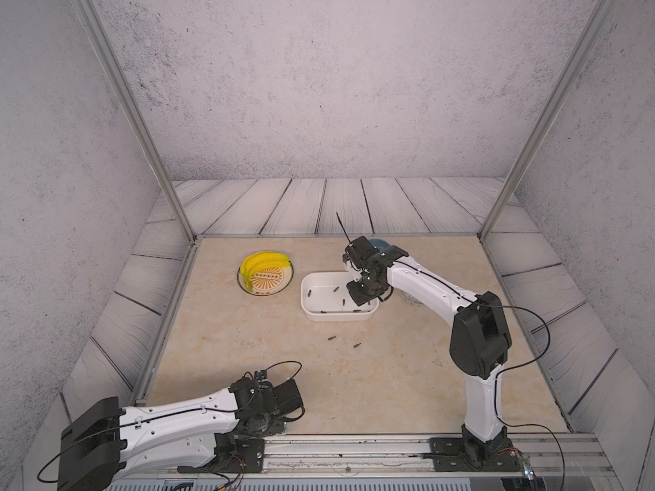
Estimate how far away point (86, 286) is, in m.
0.714
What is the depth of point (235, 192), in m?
1.123
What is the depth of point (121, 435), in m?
0.438
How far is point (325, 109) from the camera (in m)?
0.906
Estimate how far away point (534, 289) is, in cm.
99.2
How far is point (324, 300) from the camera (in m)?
1.027
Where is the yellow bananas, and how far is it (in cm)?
(252, 263), 107.5 cm
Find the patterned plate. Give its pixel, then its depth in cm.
(265, 282), 108.3 cm
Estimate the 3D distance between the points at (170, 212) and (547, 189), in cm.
124.2
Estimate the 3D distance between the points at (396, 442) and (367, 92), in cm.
93.4
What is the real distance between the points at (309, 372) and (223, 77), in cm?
84.9
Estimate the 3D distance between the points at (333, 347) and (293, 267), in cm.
32.5
